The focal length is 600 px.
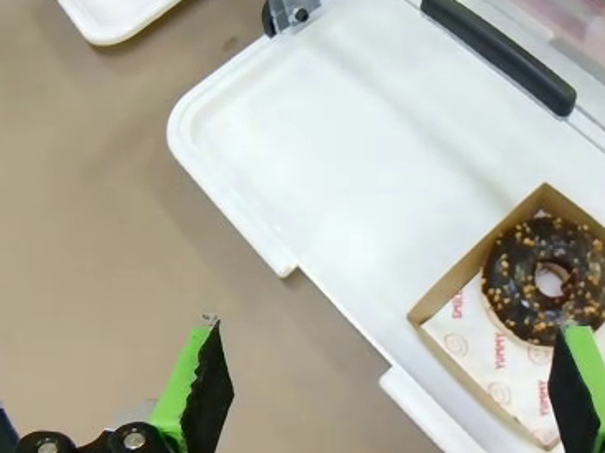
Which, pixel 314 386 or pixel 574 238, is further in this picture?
pixel 314 386

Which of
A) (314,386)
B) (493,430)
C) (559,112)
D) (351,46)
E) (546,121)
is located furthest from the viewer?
(351,46)

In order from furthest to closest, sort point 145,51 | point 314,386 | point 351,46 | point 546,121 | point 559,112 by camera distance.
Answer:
1. point 145,51
2. point 351,46
3. point 546,121
4. point 314,386
5. point 559,112

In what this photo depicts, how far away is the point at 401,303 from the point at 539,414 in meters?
0.125

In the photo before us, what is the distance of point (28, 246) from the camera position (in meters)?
0.497

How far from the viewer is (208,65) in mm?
532

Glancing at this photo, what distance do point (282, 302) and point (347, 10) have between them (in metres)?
0.269

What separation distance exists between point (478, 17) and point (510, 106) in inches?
8.55

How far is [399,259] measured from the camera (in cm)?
42.9

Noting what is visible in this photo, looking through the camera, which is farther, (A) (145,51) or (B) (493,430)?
(A) (145,51)

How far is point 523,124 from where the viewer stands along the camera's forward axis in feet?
1.484

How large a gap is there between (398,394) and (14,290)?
0.336 meters

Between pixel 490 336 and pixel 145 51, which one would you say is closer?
pixel 490 336

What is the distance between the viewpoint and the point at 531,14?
0.278m

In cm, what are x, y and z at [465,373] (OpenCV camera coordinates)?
(10.6, 9.9, 37.8)

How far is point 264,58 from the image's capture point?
1.619ft

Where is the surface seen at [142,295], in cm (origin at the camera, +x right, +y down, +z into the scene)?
(-12.7, 5.5, 46.0)

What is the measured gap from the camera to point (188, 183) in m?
0.489

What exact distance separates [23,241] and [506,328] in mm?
407

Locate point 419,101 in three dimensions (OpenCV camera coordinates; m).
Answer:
(0.095, -0.103, 0.476)

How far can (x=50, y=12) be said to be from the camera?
604 millimetres

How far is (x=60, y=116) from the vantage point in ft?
1.780

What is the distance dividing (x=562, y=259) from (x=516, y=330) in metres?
0.059
